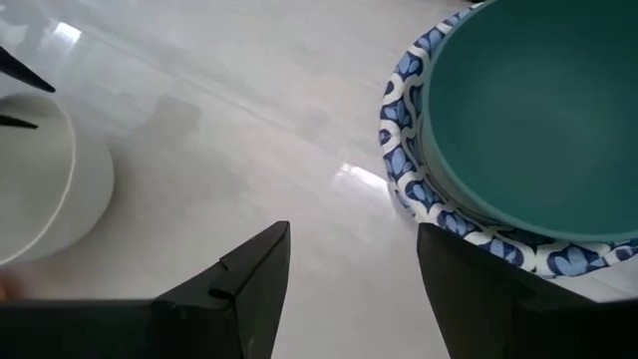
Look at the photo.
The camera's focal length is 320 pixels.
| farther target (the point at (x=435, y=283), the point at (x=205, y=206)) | the point at (x=205, y=206) |
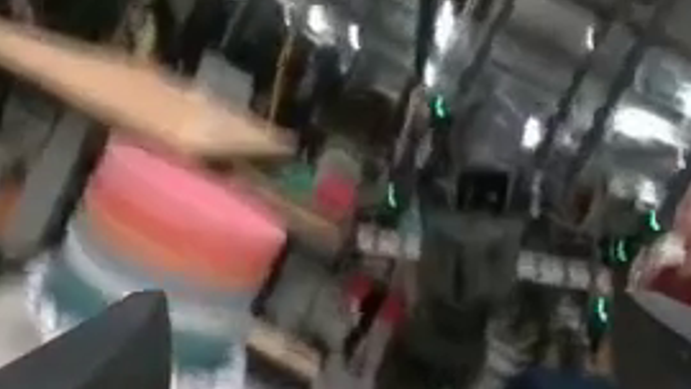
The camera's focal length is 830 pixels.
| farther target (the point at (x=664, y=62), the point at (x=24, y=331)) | the point at (x=664, y=62) |
